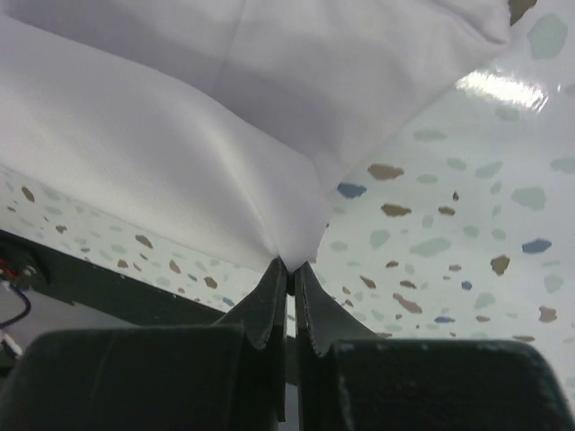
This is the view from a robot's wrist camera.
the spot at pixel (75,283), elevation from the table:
0 mm
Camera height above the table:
183 mm
